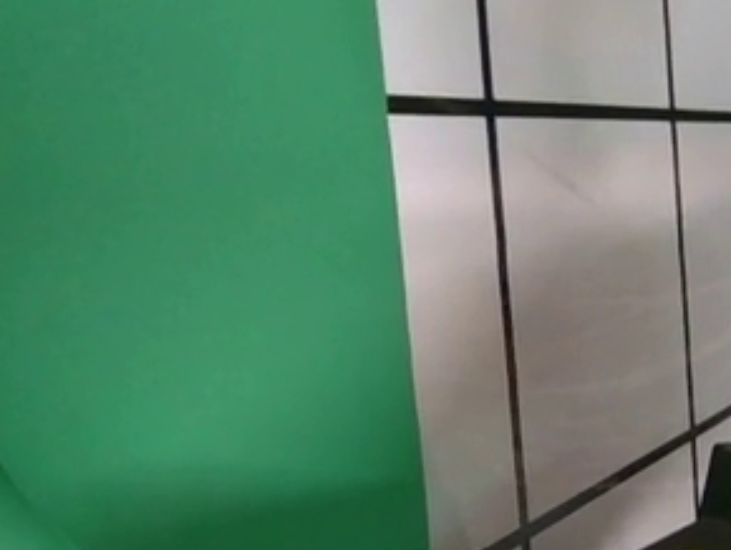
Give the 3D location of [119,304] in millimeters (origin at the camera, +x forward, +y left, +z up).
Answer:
(153, 37, -4)

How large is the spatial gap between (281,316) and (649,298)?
14.8 cm

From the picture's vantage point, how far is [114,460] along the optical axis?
15.2cm

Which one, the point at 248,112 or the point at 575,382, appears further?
the point at 575,382

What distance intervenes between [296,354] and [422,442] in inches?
1.62

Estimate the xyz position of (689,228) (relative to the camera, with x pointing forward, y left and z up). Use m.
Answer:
(0.311, -0.103, 0.015)

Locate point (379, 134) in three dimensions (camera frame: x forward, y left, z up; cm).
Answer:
(19.9, -0.3, 2.8)

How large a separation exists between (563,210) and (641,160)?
0.05m

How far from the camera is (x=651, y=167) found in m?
0.29

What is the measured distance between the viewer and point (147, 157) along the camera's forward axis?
0.517 ft

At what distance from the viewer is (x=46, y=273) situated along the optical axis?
14.5cm

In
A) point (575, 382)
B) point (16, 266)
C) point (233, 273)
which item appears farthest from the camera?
point (575, 382)

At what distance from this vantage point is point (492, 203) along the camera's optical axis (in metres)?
0.23

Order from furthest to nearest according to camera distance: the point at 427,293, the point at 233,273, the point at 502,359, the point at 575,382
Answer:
the point at 575,382, the point at 502,359, the point at 427,293, the point at 233,273

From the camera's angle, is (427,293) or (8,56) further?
(427,293)

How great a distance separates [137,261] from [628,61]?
177 mm

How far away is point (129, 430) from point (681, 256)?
8.07 inches

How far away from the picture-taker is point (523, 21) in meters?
0.24

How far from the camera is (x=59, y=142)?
0.482 feet

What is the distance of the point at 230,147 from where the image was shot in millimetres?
170

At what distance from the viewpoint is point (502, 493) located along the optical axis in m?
0.23

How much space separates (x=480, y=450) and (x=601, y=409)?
0.06m

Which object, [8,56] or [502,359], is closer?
[8,56]
